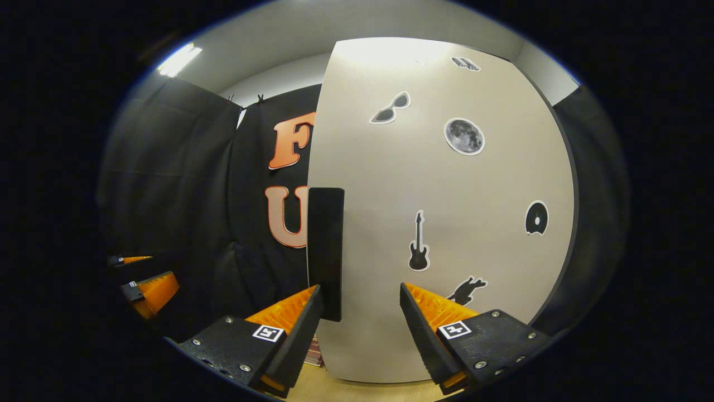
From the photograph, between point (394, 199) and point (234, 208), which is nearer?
point (394, 199)

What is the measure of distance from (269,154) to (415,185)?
0.67 meters

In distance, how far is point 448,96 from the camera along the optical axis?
6.90 inches

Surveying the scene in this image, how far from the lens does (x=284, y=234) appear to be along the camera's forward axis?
2.053 feet

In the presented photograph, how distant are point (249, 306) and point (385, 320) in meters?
0.80

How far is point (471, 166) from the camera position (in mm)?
172

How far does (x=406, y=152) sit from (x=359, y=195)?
0.253ft

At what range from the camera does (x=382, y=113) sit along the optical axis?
19.3cm

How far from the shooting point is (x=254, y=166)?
2.131 ft

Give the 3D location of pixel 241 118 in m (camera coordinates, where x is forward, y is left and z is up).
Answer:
(0.666, 0.602, 0.508)

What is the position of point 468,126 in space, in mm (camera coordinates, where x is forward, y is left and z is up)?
(171, -137, 111)

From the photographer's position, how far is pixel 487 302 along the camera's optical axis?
158 millimetres

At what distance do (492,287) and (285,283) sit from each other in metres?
0.68

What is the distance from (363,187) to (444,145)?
4.36 inches

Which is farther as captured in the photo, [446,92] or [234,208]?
[234,208]

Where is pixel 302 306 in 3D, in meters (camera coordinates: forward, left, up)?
(0.117, 0.045, -0.092)

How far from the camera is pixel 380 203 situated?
19.2 centimetres

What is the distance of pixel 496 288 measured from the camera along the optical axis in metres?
0.16

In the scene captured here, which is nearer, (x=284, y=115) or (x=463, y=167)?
(x=463, y=167)

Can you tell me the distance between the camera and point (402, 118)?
7.42 inches

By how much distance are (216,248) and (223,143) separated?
572 millimetres
